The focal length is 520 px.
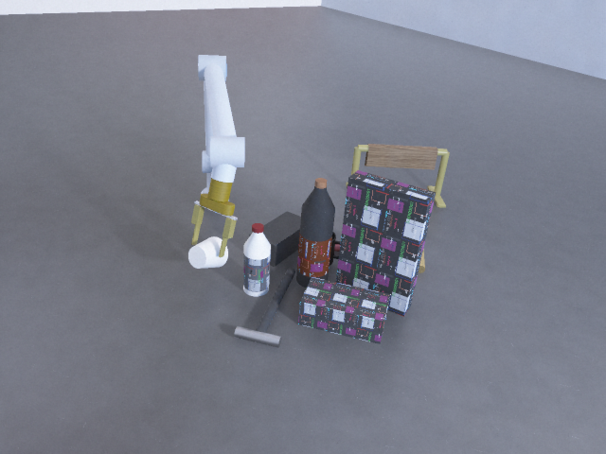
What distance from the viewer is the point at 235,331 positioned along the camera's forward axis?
4.045ft

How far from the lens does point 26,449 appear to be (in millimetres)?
956

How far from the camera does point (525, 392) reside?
1.16 m

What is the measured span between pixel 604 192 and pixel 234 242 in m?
1.55

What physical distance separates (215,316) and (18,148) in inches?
52.92

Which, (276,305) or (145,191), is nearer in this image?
(276,305)

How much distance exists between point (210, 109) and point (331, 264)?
1.848 feet

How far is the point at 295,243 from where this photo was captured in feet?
5.16

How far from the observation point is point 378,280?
134.8 centimetres

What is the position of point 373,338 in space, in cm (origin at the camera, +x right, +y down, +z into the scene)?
(17.1, 26.9, 125.6)

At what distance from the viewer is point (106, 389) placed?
42.83 inches

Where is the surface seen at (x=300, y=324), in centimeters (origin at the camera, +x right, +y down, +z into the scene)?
(-0.6, 24.6, 130.0)

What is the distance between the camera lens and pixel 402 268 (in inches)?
50.92

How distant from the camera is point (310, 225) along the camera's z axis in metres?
1.33

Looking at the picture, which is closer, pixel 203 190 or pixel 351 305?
pixel 351 305

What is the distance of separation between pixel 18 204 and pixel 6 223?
12.4 centimetres

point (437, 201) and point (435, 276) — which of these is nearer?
point (435, 276)
